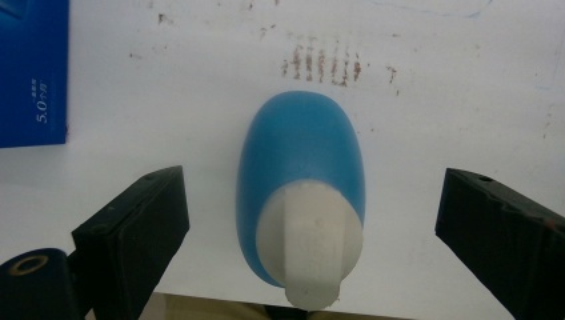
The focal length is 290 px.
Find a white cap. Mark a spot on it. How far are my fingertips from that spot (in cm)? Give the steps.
Where the fingertips would meet: pixel (307, 179), depth ≈ 11.4 cm
White cap: pixel (308, 228), depth ≈ 8.0 cm
Forward = object depth − fingertip depth = 8.0 − 11.4 = -3.4 cm
Right of the fingertips ≈ -0.3 cm
Down from the fingertips ≈ 1.1 cm
Straight-line distance = √(forward² + right² + down²) = √((-3.4)² + (-0.3)² + 1.1²) = 3.6 cm
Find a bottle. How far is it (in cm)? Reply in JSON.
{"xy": [300, 180], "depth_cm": 9.6}
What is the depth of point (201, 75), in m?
0.261
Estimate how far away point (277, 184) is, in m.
0.100
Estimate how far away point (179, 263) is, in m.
0.281
